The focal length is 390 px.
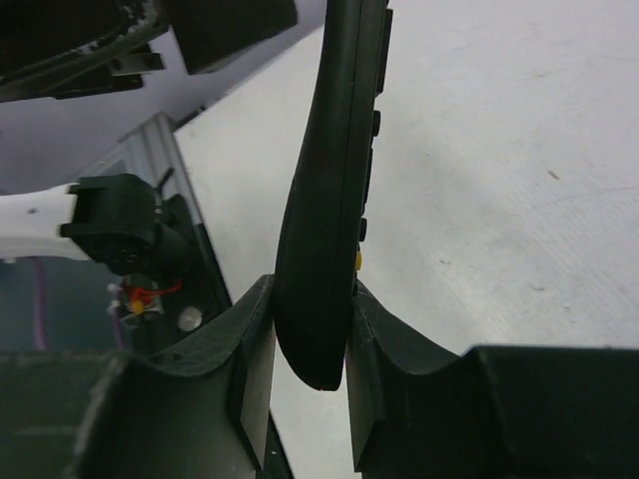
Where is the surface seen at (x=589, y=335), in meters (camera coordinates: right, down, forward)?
(0.213, 0.076, 0.304)

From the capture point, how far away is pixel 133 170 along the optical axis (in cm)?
61.2

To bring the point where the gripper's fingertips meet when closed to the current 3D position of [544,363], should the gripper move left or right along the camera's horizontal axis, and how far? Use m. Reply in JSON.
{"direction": "right", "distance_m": 0.022}

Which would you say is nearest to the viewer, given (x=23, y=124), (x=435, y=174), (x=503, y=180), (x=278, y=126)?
(x=503, y=180)

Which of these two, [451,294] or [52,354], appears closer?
[52,354]

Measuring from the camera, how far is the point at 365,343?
8.5 cm

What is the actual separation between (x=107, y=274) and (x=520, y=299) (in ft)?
1.662

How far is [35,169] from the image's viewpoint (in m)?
0.635

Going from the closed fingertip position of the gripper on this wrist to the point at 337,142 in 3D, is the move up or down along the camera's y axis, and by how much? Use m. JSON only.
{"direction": "up", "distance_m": 0.045}

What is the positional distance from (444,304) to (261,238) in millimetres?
221

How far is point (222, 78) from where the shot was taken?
643 millimetres

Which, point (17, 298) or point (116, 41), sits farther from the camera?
point (17, 298)

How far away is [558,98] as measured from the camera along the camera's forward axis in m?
0.396

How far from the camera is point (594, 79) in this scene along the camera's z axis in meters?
0.391

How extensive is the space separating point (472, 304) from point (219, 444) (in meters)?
0.323

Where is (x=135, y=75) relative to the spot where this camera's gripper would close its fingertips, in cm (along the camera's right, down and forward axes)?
(-9.2, -10.3, 5.3)

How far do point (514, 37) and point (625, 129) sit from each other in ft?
0.552

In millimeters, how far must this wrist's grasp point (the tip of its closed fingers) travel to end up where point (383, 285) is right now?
246

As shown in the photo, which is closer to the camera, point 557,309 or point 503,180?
point 557,309

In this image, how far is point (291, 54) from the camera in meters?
0.590

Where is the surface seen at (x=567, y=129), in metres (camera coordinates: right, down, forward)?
(0.244, -0.106, 0.380)

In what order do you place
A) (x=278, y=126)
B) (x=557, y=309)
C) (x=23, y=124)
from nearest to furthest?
(x=557, y=309), (x=278, y=126), (x=23, y=124)

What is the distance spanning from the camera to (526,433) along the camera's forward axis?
3.0cm

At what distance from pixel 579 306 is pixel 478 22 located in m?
0.359

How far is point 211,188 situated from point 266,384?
46.0cm

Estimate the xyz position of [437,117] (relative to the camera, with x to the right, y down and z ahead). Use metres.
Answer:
(0.136, -0.136, 0.442)

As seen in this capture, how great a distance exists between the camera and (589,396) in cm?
3.2
